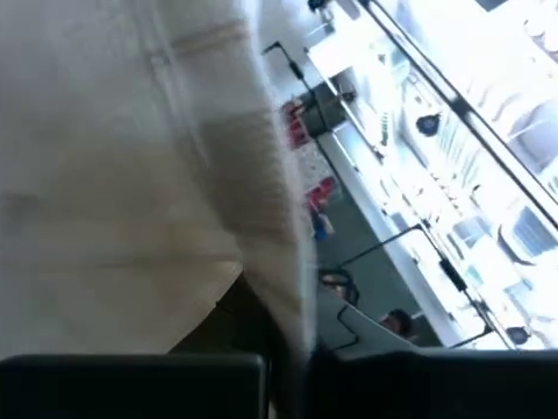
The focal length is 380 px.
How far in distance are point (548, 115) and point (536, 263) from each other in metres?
1.65

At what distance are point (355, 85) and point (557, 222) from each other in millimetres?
3002

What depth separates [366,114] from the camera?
15.449 feet

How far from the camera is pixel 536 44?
8.626 ft

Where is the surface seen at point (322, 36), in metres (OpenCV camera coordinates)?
(0.538, -2.177, 4.815)

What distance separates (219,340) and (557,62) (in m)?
3.27

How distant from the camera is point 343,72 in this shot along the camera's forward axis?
478.1cm

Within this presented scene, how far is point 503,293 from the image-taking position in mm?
4232

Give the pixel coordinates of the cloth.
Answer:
(105, 175)

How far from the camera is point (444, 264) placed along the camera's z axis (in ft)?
9.96

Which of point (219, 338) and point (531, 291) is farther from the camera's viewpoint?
point (531, 291)

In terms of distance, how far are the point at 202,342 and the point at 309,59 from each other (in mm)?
5176

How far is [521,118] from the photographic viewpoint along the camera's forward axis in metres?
2.83

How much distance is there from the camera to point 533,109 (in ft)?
9.12

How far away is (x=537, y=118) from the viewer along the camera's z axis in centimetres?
286.6

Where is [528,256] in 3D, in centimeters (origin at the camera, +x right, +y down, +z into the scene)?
(232.4, 44.1, 374.8)

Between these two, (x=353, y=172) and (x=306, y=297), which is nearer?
(x=306, y=297)

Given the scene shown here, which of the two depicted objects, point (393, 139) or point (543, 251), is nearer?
point (543, 251)
